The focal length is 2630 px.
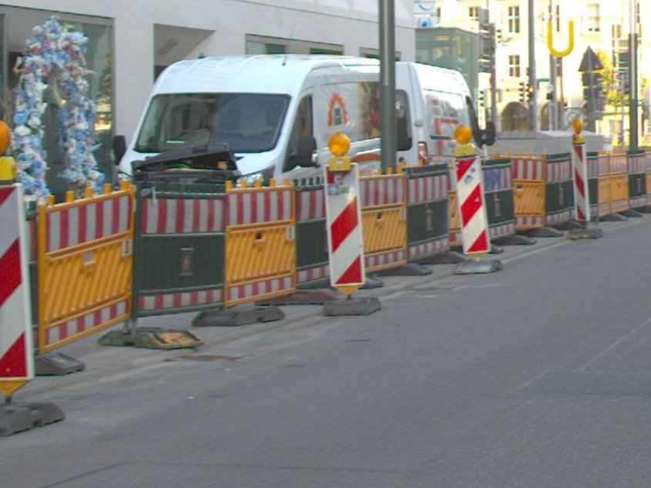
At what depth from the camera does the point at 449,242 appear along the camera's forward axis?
2832 centimetres

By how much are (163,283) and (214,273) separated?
3.58ft

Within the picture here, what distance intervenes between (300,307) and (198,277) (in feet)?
5.34

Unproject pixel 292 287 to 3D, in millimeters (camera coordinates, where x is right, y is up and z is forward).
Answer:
(-281, -364, 22553)

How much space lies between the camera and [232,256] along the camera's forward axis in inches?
818

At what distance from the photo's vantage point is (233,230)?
67.8ft

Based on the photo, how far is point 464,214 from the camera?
1151 inches

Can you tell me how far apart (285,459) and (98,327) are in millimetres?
5970

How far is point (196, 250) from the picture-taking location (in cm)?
1992

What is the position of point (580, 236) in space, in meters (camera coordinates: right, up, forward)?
(3.39, 0.10, 34.91)

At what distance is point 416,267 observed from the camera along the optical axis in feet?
89.6

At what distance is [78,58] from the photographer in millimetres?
32976

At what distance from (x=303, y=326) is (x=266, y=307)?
0.38 m

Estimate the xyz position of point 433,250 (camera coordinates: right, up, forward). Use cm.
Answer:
(113, -7, 2760)

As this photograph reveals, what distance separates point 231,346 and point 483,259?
9717 mm

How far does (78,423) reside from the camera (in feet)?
46.4

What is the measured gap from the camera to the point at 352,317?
869 inches
